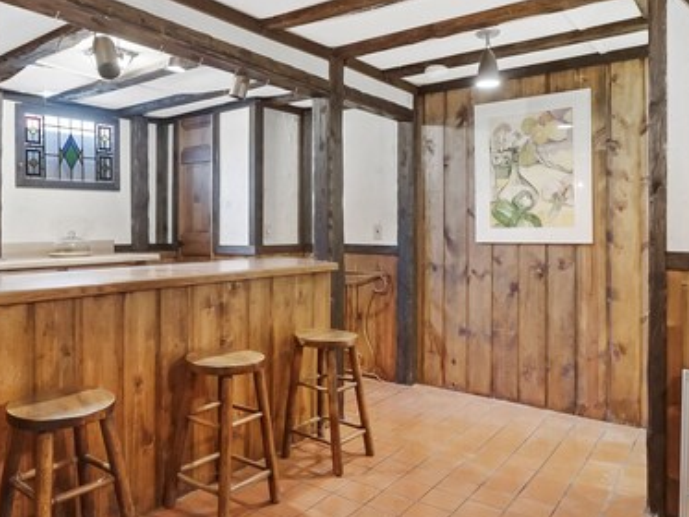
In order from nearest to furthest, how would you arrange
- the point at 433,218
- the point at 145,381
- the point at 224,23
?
the point at 145,381 < the point at 224,23 < the point at 433,218

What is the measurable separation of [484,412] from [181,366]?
2.32 m

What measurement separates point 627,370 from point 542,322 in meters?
0.59

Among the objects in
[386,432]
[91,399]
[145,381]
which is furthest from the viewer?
[386,432]

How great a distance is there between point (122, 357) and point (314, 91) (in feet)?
7.12

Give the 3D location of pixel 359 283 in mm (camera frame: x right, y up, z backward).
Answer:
(116, -212, -5015)

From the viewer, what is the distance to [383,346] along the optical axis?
495 centimetres

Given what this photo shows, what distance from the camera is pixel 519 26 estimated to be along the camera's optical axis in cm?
342

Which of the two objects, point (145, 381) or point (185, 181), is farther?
point (185, 181)

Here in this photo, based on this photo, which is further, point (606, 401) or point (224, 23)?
point (606, 401)

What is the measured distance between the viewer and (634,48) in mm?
3742

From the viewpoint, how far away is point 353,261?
16.8 feet

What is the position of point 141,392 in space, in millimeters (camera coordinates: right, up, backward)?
(-888, -582, -2470)

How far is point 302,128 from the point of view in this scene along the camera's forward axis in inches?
223

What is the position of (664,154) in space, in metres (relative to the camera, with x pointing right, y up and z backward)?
(1.39, 0.46, -2.62)

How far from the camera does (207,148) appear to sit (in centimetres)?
570

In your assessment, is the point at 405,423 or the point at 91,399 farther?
the point at 405,423

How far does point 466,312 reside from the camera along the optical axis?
4544mm

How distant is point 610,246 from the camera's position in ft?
12.9

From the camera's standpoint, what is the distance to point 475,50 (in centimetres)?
384

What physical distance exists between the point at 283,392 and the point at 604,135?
2.65 m

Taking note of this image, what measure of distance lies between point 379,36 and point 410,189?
140 centimetres

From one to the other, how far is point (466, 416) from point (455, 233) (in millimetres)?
1381
